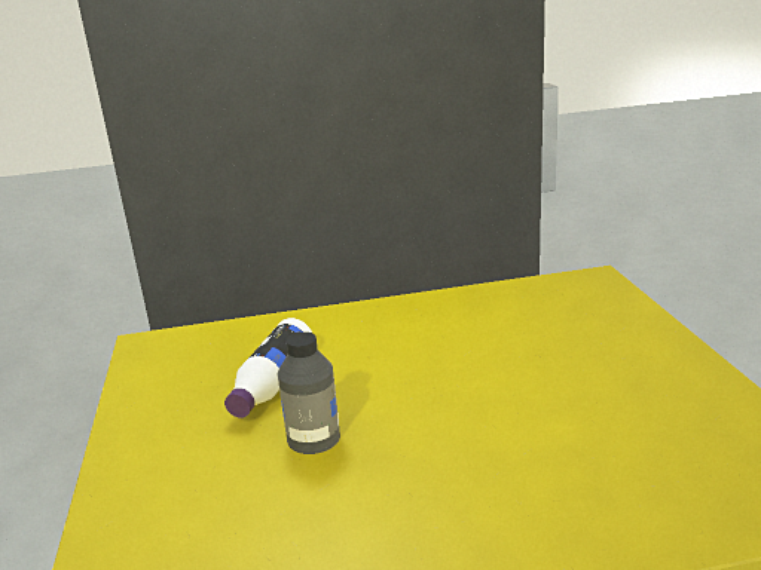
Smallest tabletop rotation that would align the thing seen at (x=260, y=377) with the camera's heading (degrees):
19
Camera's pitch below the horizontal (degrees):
25
